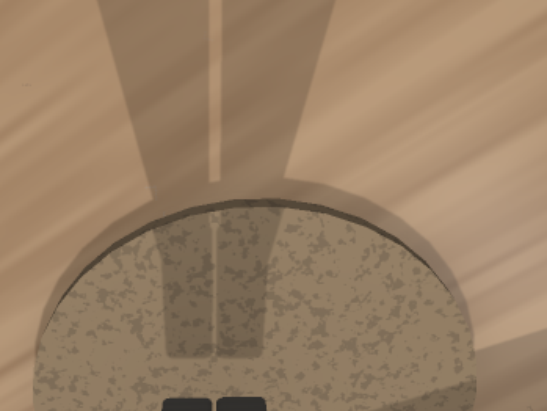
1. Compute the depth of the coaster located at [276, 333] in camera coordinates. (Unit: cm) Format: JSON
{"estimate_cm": 12}
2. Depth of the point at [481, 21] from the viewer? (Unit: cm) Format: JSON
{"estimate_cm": 11}
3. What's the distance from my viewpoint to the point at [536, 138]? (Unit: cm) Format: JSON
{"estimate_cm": 11}
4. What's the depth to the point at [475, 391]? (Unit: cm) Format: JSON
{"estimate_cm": 13}
